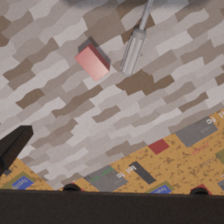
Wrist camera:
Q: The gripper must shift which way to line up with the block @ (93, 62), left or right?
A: left
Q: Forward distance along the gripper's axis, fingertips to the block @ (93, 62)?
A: ~14.2 centimeters
